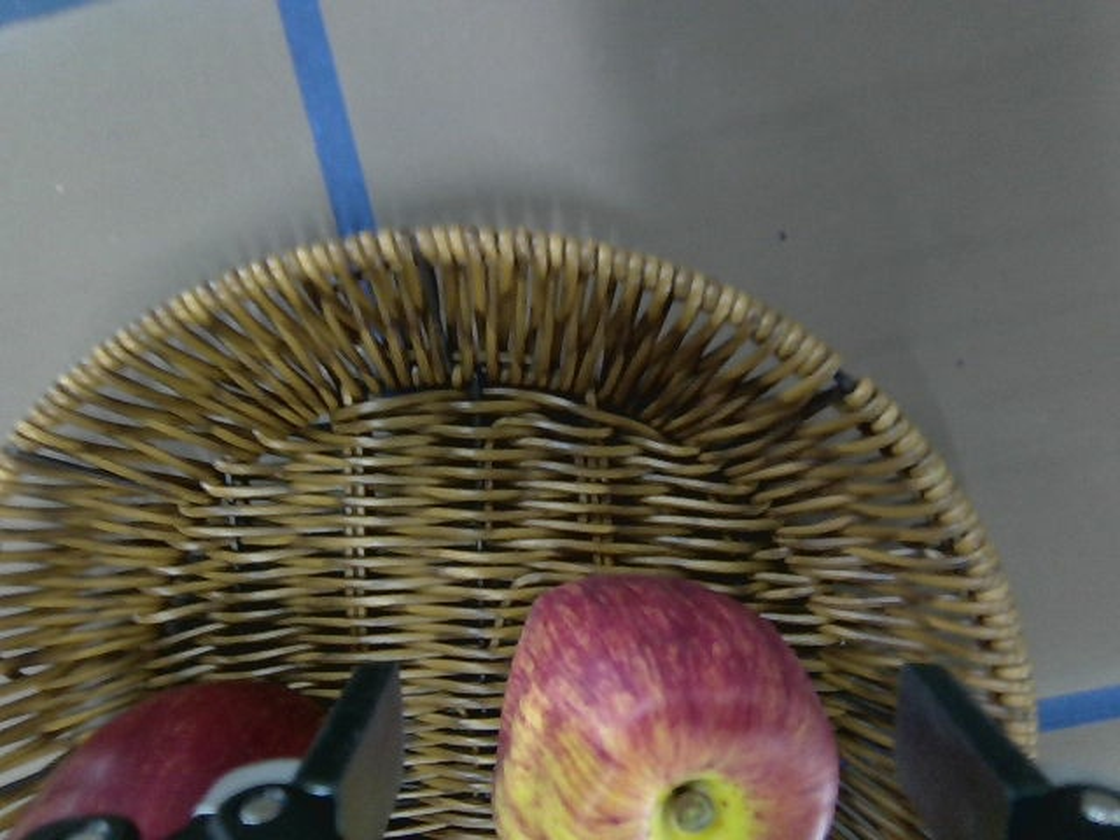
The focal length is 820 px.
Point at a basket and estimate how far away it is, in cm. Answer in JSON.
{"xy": [336, 459], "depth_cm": 22.3}
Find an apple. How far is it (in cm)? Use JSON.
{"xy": [662, 716], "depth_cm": 16.9}
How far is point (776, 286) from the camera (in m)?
0.219
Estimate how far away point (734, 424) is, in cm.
20.6
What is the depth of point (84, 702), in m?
0.223
